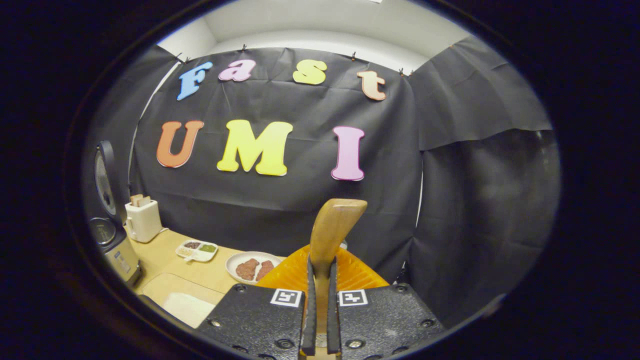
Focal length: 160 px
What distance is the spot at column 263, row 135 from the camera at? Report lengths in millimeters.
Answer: Approximately 714 mm.
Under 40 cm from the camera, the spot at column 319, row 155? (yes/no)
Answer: No.
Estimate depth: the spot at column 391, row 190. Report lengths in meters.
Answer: Approximately 0.784 m.
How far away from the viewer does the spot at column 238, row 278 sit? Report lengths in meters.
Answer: Approximately 0.335 m.
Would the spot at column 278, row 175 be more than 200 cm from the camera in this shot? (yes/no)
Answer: No.
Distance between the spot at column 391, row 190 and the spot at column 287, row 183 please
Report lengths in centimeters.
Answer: Approximately 52.8 cm.
